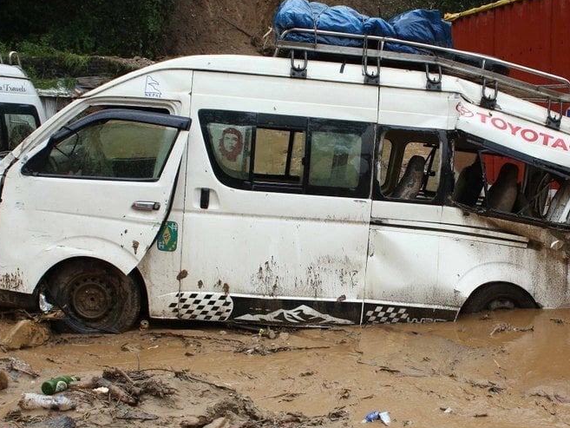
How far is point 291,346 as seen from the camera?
597 cm

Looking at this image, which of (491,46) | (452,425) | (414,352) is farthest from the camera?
(491,46)

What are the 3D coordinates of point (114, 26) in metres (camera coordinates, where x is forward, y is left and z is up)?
(19.47, 4.34, 4.77)

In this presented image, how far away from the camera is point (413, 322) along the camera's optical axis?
632 centimetres

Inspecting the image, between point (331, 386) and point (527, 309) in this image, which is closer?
point (331, 386)

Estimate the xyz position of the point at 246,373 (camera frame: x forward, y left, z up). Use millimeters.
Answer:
(5419, 276, -1168)

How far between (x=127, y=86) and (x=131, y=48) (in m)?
13.9

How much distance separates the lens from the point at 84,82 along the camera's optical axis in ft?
53.0

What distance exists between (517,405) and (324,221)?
2.15 meters

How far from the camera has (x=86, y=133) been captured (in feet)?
20.1

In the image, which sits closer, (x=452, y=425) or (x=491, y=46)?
(x=452, y=425)

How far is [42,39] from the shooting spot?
62.4 ft

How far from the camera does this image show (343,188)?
6190 mm

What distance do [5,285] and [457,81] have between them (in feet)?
13.4

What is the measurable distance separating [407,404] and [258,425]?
1.10 m

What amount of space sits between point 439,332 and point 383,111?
1.91 m

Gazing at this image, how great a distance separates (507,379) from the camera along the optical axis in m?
5.43

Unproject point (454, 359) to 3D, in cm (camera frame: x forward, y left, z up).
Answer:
(575, -133, -115)

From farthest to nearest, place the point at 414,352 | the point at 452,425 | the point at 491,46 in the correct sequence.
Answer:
the point at 491,46 > the point at 414,352 > the point at 452,425

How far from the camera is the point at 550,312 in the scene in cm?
641

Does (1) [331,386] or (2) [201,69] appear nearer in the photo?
(1) [331,386]

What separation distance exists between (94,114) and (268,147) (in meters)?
1.42

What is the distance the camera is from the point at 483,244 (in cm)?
629
